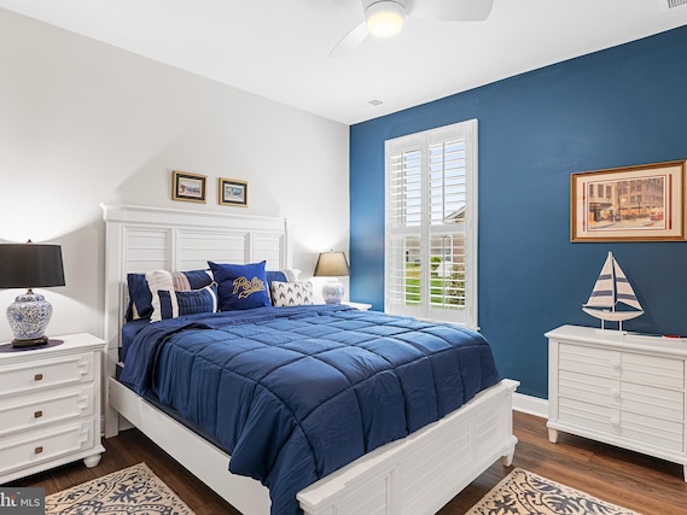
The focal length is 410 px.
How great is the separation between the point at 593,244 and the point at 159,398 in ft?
10.3

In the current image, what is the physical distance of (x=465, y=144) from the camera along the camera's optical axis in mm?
3861

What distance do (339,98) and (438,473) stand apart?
340 cm

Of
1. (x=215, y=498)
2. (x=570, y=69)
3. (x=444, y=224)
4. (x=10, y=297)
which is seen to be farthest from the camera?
(x=444, y=224)

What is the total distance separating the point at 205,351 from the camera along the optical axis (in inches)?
82.5

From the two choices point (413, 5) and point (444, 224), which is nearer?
point (413, 5)

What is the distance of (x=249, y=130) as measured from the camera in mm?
3988

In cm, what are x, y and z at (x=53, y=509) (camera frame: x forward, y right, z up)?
(210, -147, -128)

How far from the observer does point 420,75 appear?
354 cm

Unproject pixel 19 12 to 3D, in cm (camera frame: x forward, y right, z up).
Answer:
(269, -209, 159)

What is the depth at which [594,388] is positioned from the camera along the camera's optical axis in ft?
8.93

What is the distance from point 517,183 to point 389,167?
146 cm

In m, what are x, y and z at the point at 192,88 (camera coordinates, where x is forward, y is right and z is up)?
(3.55, -1.29, 1.45)

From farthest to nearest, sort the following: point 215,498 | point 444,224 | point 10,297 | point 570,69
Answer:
point 444,224 → point 570,69 → point 10,297 → point 215,498

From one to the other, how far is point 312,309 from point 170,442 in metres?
1.33

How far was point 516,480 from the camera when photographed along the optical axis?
236cm

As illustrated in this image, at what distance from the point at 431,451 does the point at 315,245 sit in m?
2.96

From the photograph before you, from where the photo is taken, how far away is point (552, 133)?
3.33m

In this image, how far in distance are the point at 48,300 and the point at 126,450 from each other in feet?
3.72

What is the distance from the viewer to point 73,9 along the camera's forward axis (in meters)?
2.64

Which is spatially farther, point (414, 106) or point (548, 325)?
point (414, 106)

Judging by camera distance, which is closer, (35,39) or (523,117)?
(35,39)

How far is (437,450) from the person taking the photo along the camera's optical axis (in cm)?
200
